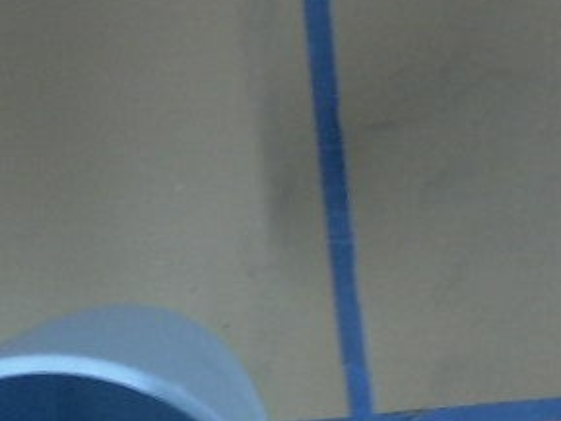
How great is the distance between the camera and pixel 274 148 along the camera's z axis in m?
0.350

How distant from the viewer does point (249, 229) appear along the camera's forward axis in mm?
354

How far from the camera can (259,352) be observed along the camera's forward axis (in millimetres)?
361

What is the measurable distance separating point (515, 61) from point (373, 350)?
0.405ft

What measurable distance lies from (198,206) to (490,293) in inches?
4.68

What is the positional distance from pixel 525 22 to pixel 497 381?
0.139 m

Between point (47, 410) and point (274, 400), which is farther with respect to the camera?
point (274, 400)

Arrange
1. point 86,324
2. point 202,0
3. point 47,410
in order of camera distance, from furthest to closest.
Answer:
point 202,0, point 47,410, point 86,324

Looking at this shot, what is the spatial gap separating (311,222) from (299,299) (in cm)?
3.1

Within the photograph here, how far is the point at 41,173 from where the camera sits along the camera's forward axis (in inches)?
13.80

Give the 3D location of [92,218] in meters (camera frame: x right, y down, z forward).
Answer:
(-0.074, 0.003, 0.353)

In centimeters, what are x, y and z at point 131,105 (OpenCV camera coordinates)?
(-5.8, -4.1, 34.8)

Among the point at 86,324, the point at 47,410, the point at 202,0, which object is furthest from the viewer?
the point at 202,0

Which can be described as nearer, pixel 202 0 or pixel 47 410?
pixel 47 410

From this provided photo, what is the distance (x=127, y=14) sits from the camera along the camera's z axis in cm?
34.3

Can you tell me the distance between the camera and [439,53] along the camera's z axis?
0.347 meters

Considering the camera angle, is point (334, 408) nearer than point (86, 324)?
No

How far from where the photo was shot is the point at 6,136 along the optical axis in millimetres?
349

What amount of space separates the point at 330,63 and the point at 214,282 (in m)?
0.096

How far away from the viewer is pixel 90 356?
142 millimetres

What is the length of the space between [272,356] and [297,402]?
2.2 cm

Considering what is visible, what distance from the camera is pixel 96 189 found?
0.352 meters

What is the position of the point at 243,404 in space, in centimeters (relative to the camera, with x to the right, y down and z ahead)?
(-0.8, 4.0, 18.3)
